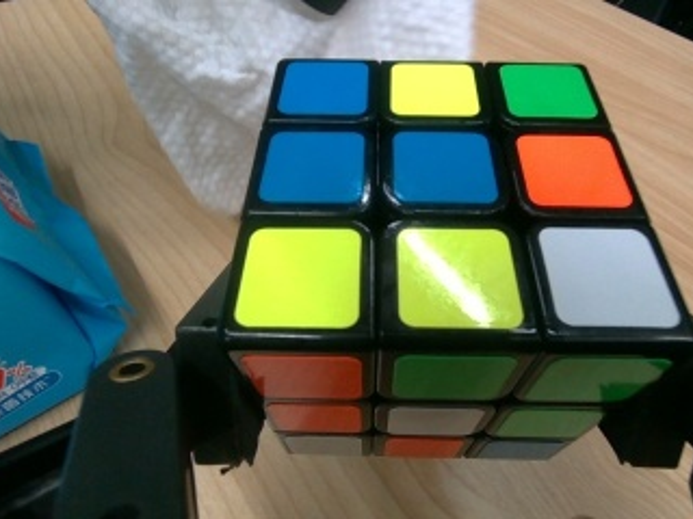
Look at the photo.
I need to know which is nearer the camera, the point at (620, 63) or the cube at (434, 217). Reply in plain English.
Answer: Of the point at (620, 63) and the cube at (434, 217), the shallower in depth is the cube at (434, 217).
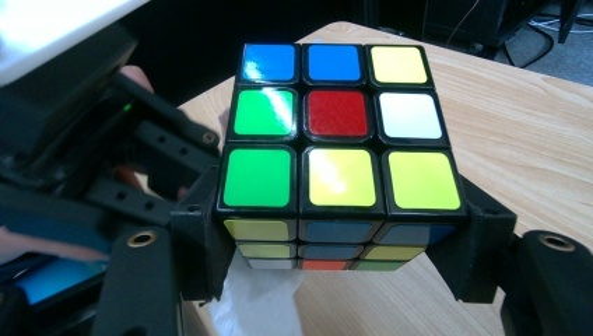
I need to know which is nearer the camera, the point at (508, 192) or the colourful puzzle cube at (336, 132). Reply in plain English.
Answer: Of the point at (508, 192) and the colourful puzzle cube at (336, 132), the shallower in depth is the colourful puzzle cube at (336, 132).
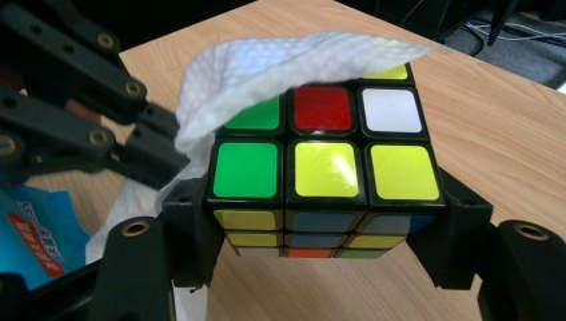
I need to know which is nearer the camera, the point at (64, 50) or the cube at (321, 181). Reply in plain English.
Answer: Of the point at (64, 50) and the cube at (321, 181), the shallower in depth is the cube at (321, 181).
